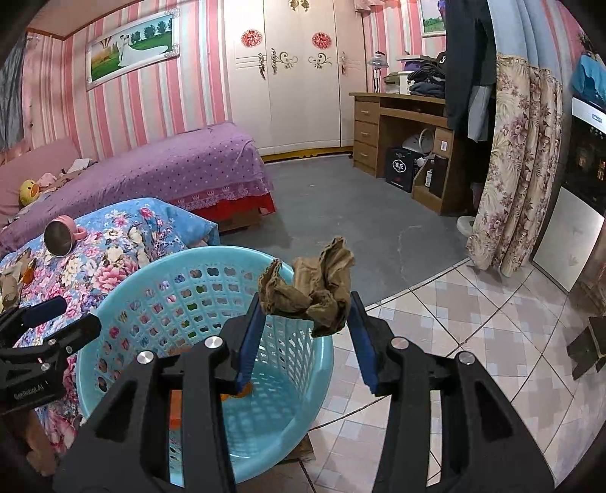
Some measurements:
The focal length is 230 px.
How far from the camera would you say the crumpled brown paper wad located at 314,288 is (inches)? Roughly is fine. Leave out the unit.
4
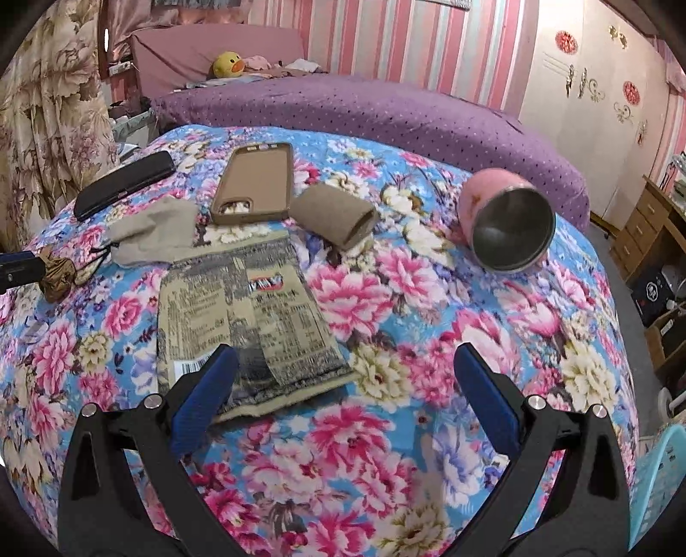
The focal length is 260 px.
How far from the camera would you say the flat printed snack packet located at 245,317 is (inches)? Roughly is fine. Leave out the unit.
5
